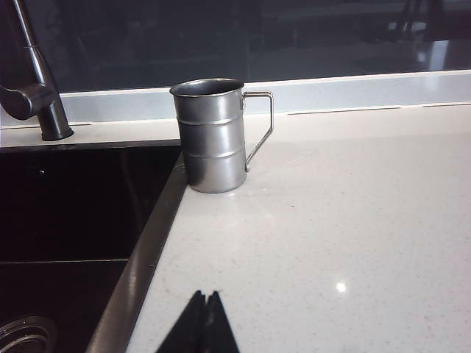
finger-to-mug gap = 240 mm.
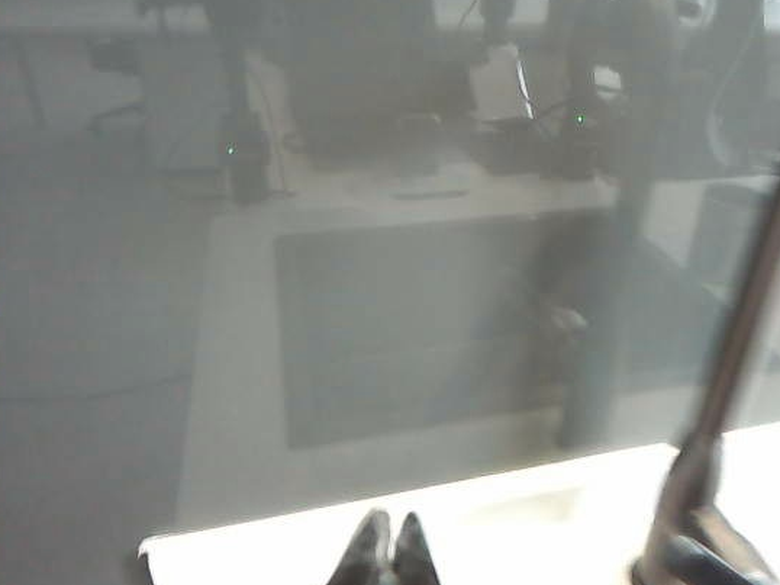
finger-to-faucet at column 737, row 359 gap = 283 mm.
